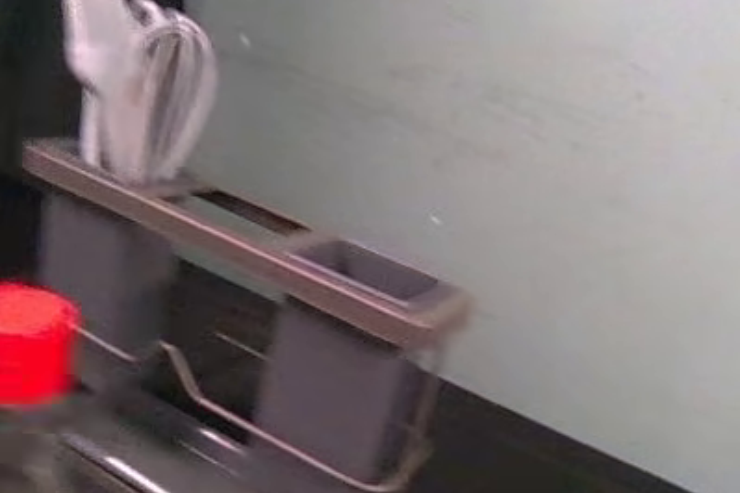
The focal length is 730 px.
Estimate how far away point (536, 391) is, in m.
0.886
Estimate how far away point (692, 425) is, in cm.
81.4
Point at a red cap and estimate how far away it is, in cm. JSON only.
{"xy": [10, 330], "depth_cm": 18.4}
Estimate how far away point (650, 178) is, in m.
0.779
